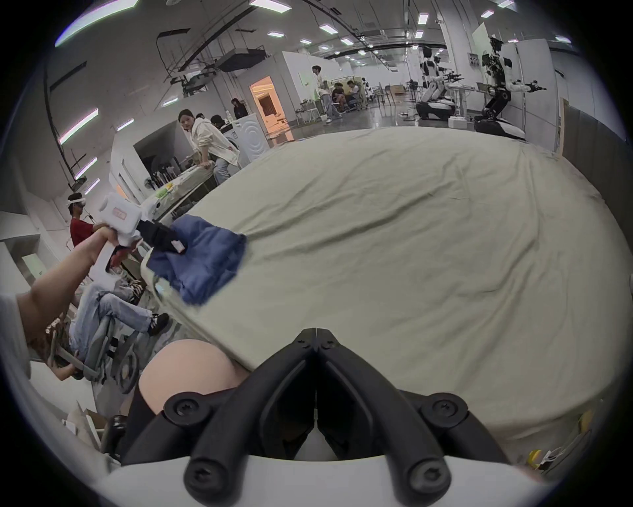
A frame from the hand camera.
In this photo, of the surface at (457, 127) and the surface at (186, 143), the one closer to the camera is the surface at (457, 127).
In this photo, of the surface at (160, 207) and the surface at (447, 209), the one closer to the camera is the surface at (447, 209).
In this photo, of the surface at (465, 287) and the surface at (432, 233), the one closer to the camera is the surface at (465, 287).
The surface at (223, 106) appears at a camera distance of 554 centimeters.
Measured in 3D, the distance from the surface at (457, 127) to the surface at (447, 209) is 334 centimeters.
